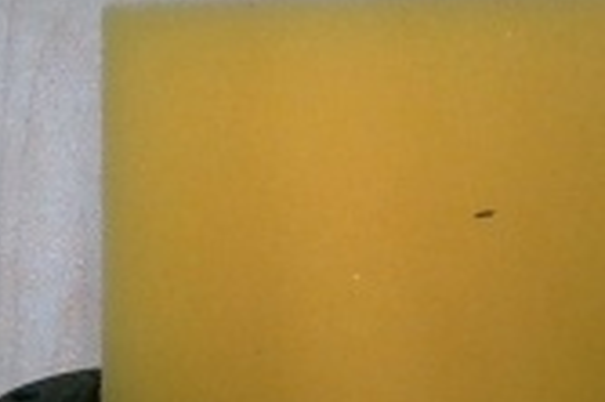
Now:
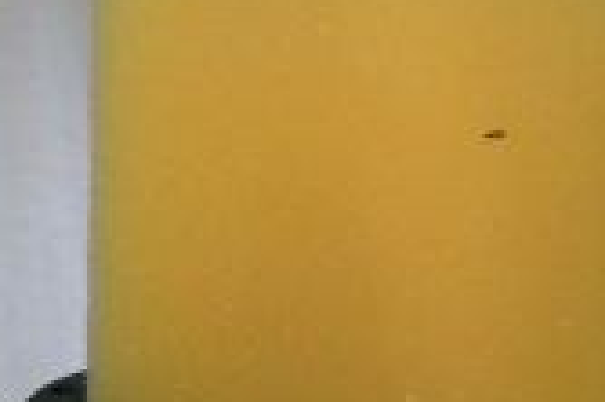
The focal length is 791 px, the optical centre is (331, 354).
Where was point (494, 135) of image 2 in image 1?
moved
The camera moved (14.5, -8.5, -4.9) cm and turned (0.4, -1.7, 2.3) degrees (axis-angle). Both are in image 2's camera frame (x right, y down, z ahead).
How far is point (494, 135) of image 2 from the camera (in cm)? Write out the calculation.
Match in image 1: it moved, so can't triangulate
Depth ≈ 6.8 cm
